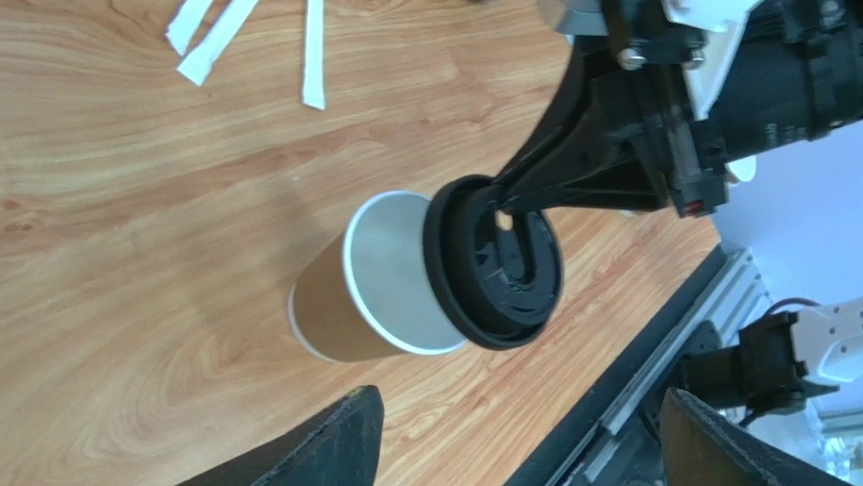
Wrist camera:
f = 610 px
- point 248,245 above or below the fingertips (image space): above
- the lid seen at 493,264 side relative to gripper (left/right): left
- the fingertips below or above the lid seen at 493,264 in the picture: below
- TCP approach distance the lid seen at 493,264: 0.13m
